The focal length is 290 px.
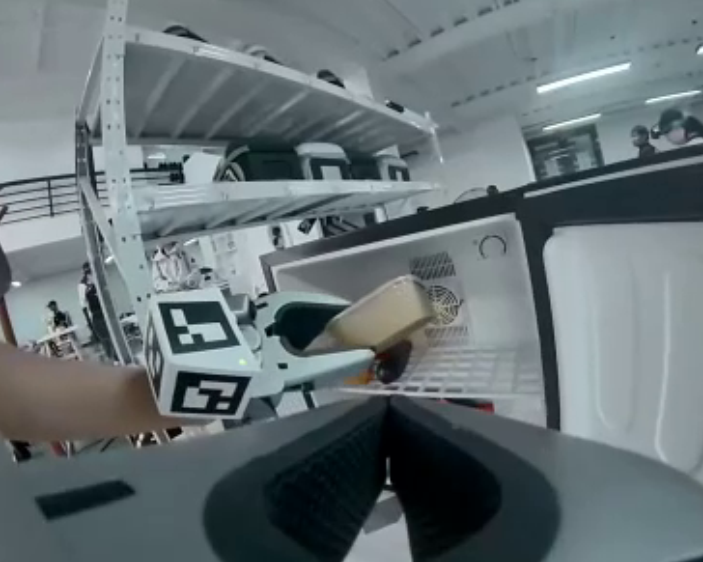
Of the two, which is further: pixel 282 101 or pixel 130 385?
pixel 282 101

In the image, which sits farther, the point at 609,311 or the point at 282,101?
the point at 282,101

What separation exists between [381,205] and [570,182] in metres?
2.24

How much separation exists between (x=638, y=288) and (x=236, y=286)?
551.6 cm

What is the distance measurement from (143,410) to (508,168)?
5.06m

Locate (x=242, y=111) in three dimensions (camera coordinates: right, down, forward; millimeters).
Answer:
(-467, -689, 1068)

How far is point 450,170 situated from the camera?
4.50 meters

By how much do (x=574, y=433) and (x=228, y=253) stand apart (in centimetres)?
567.6

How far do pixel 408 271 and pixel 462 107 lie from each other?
439.8cm

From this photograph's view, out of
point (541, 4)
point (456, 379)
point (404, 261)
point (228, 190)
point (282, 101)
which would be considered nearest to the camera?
point (456, 379)

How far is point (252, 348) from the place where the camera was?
0.24 m

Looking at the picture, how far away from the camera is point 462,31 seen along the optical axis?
77.53 inches

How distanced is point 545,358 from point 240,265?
5403 millimetres

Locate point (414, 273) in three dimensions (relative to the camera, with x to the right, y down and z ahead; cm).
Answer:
(12.3, -1.5, 56.3)

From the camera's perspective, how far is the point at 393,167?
5.936 ft

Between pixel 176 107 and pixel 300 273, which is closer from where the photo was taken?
pixel 300 273

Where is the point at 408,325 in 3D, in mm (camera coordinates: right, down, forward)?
(58, 46, 293)

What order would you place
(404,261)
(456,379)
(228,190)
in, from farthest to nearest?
(228,190) → (404,261) → (456,379)

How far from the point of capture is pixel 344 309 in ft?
1.06

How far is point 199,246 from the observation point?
215.22 inches

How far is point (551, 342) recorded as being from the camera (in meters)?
0.22

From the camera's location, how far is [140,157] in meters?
5.24

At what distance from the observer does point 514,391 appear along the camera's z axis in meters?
0.35
